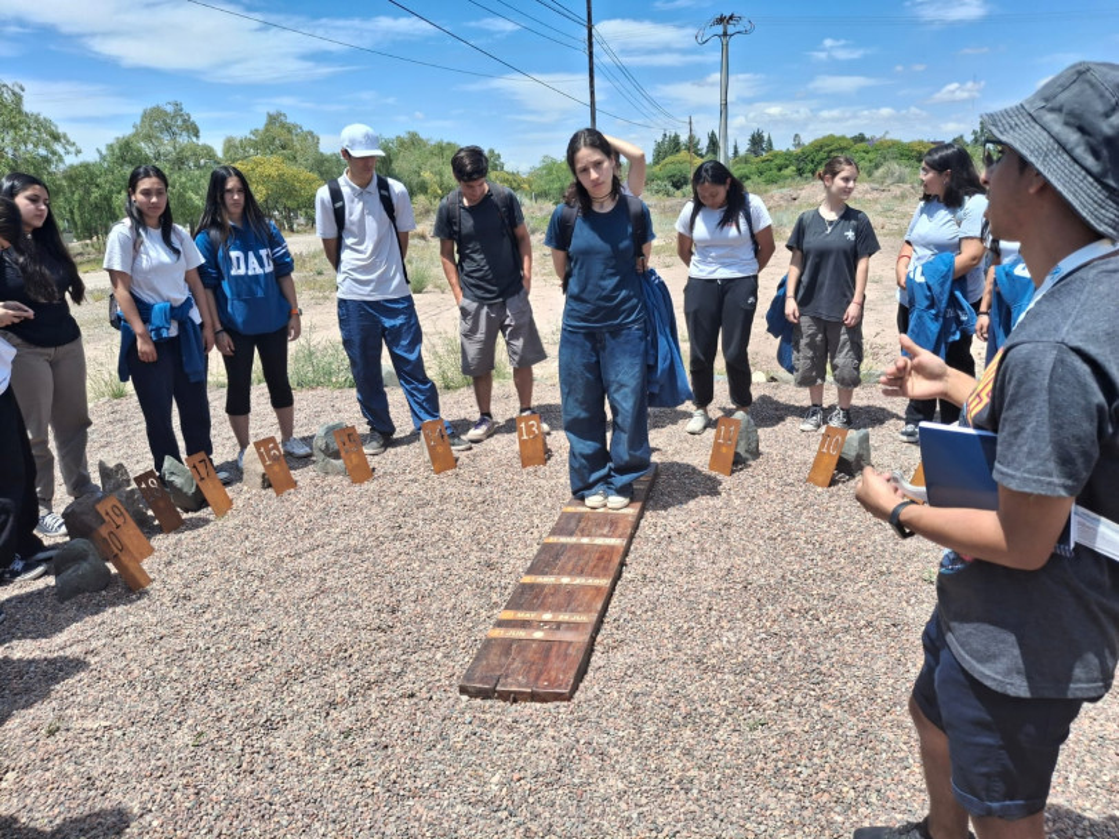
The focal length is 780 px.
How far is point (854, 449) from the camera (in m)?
4.64
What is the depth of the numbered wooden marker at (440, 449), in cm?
514.5
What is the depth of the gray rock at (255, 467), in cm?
512.5
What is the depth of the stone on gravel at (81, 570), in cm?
392.8
